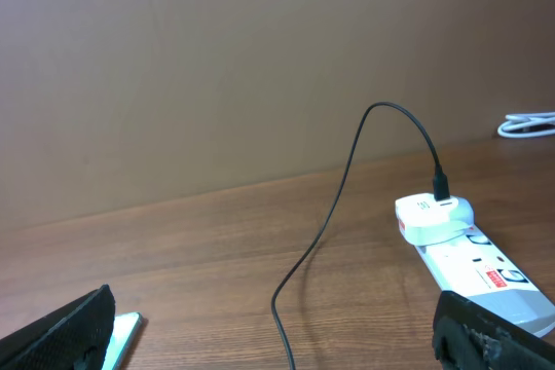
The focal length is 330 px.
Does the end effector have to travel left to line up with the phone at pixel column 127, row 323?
Yes.
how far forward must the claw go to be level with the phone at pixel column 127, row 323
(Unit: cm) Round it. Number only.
20
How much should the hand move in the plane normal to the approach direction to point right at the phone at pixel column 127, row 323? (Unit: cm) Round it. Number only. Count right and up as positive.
[-16, -22]
